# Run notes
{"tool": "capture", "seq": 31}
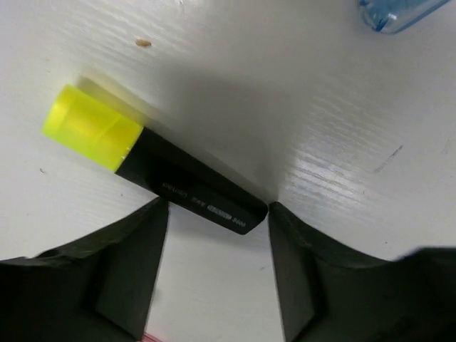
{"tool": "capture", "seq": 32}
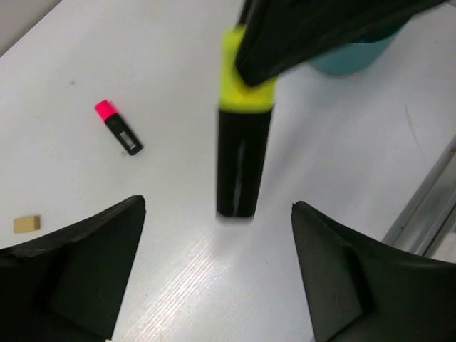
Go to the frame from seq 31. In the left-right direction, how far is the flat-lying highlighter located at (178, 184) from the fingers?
0.017 meters to the left.
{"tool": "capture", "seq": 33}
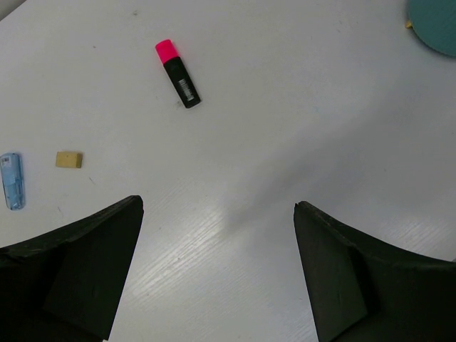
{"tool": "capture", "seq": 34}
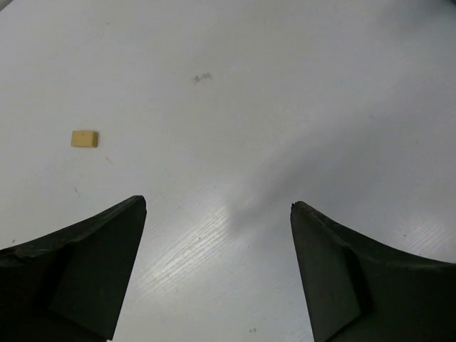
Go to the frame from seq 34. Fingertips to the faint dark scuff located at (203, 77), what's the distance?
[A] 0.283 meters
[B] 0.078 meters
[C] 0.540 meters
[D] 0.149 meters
[A] 0.283 meters
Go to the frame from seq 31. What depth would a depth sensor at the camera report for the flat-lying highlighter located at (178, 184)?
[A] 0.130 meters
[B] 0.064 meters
[A] 0.130 meters
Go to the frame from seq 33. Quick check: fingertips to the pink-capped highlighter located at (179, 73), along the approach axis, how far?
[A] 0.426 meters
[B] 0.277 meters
[B] 0.277 meters
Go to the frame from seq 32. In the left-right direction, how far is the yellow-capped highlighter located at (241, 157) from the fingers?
0.013 meters to the right.
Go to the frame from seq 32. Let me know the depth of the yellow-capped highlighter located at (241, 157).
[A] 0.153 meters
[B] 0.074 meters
[A] 0.153 meters
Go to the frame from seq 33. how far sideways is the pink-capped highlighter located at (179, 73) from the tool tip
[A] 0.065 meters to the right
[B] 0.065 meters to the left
[B] 0.065 meters to the left
